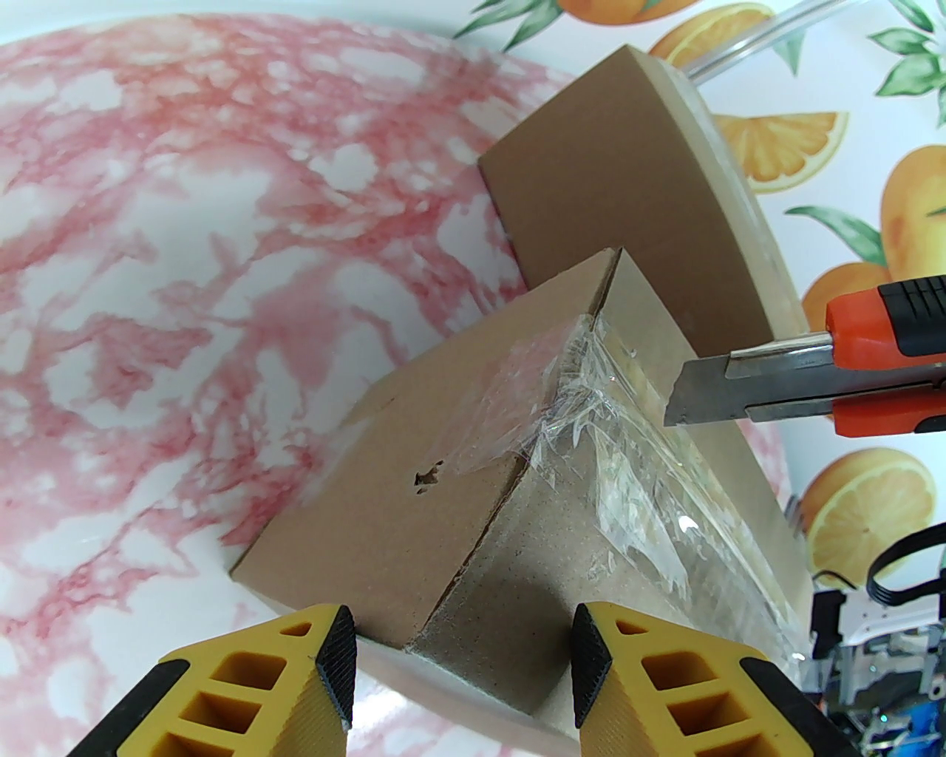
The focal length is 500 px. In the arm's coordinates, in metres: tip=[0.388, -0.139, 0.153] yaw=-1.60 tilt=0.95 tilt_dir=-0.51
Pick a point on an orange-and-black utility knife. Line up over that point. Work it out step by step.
Orange-and-black utility knife: at (872, 372)
Spot straight below the gripper: (435, 611)
Gap right in the image ~ 0.037 m
Gap up in the image ~ 0.034 m
Image right, in the arm's axes = (cos(yaw), sin(yaw)) = (cos(-1.60), sin(-1.60)) = (-0.029, -1.000)
Image up, in the arm's axes = (-sin(yaw), cos(yaw)) = (1.000, -0.029)
Move = gap right * image right + gap up * image up = 0.037 * (-0.029, -1.000) + 0.034 * (1.000, -0.029) = (0.033, -0.038) m
Goal = tip + move = (0.388, -0.139) + (0.033, -0.038) = (0.421, -0.177) m
Length of the move = sqrt(0.033**2 + (-0.038)**2) = 0.050 m
Lined up already (within 0.02 m)? 0.050 >= 0.02, so no
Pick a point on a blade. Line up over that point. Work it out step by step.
Blade: at (704, 395)
Spot straight below the gripper: (435, 611)
Gap right in the image ~ 0.031 m
Gap up in the image ~ 0.038 m
Image right, in the arm's axes = (cos(yaw), sin(yaw)) = (cos(-1.60), sin(-1.60)) = (-0.029, -1.000)
Image up, in the arm's axes = (-sin(yaw), cos(yaw)) = (1.000, -0.029)
Move = gap right * image right + gap up * image up = 0.031 * (-0.029, -1.000) + 0.038 * (1.000, -0.029) = (0.037, -0.032) m
Goal = tip + move = (0.388, -0.139) + (0.037, -0.032) = (0.425, -0.171) m
Length of the move = sqrt(0.037**2 + (-0.032)**2) = 0.049 m
Lined up already (within 0.02 m)? 0.049 >= 0.02, so no
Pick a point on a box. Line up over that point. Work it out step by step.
Box: at (514, 479)
Spot straight below the gripper: (435, 611)
Gap right in the image ~ 0.010 m
Gap up in the image ~ 0.026 m
Image right, in the arm's axes = (cos(yaw), sin(yaw)) = (cos(-1.60), sin(-1.60)) = (-0.029, -1.000)
Image up, in the arm's axes = (-sin(yaw), cos(yaw)) = (1.000, -0.029)
Move = gap right * image right + gap up * image up = 0.010 * (-0.029, -1.000) + 0.026 * (1.000, -0.029) = (0.026, -0.011) m
Goal = tip + move = (0.388, -0.139) + (0.026, -0.011) = (0.414, -0.150) m
Length of the move = sqrt(0.026**2 + (-0.011)**2) = 0.028 m
Lined up already (within 0.02 m)? 0.028 >= 0.02, so no
